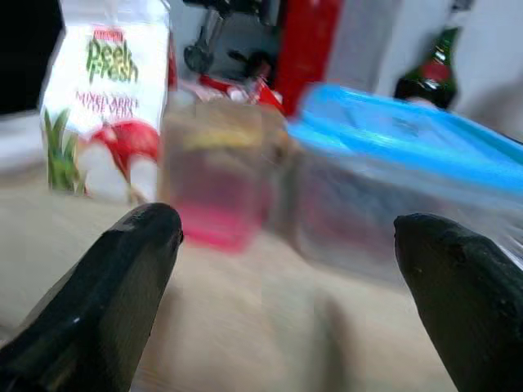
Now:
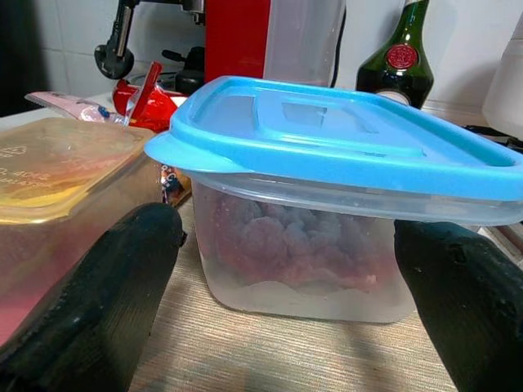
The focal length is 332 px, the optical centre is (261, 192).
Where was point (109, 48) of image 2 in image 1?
[197, 48]
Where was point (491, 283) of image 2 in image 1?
on the gripper
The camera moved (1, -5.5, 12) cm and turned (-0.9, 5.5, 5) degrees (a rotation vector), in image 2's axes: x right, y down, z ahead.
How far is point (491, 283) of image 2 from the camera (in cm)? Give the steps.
Same point in image 1: it moves with the camera, so can't triangulate
Depth by eye ≈ 6.2 cm
